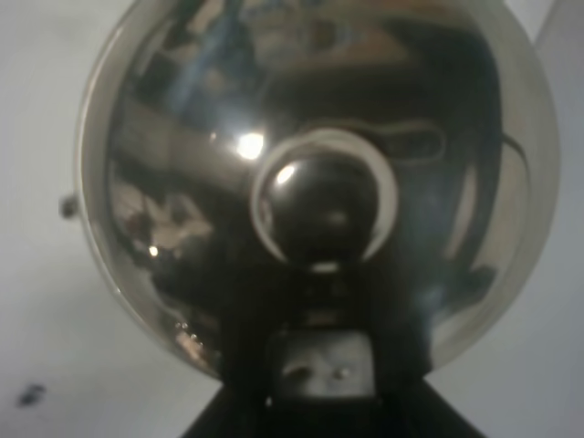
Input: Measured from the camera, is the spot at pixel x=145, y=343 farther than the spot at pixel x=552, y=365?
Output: No.
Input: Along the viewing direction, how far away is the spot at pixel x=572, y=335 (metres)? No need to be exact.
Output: 0.28 metres.
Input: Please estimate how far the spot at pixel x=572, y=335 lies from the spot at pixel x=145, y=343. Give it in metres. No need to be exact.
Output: 0.21 metres.
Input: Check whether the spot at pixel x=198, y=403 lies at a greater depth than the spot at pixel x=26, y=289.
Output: Yes.
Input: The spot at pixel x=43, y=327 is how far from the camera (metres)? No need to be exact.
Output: 0.21 metres.
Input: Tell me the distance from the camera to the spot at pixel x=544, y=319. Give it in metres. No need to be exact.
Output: 0.29 metres.
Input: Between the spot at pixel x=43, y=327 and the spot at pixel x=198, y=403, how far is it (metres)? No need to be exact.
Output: 0.10 metres.
